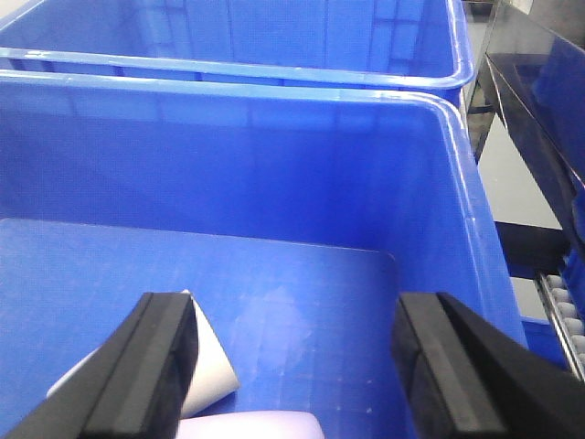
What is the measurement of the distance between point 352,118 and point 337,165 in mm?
44

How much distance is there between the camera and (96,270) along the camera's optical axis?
0.404m

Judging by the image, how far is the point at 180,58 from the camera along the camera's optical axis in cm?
67.6

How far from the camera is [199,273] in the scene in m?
0.399

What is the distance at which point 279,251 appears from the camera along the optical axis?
1.362 feet

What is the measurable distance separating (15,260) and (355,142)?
323 mm

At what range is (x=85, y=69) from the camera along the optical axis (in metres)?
0.374

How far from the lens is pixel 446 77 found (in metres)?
0.341

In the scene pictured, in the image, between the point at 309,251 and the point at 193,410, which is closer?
the point at 193,410

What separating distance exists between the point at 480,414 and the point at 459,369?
11mm

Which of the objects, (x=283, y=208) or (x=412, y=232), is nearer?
(x=412, y=232)

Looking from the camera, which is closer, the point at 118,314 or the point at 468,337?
the point at 468,337

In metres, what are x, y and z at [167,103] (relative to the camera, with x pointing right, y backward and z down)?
(-0.092, -0.336, -0.075)

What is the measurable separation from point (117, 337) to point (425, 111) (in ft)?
0.874

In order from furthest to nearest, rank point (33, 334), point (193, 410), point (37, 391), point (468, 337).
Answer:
1. point (33, 334)
2. point (37, 391)
3. point (193, 410)
4. point (468, 337)

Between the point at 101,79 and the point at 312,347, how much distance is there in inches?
10.19

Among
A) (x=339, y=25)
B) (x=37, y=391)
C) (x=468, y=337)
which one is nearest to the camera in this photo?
(x=468, y=337)

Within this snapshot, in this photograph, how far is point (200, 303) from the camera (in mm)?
379

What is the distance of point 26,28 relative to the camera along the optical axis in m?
0.434

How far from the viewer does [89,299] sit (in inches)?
15.09

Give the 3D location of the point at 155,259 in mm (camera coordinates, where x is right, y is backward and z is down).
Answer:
(-123, -410, 50)

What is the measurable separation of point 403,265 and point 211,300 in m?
0.164

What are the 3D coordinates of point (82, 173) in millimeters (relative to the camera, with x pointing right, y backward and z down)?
(-181, -394, -27)
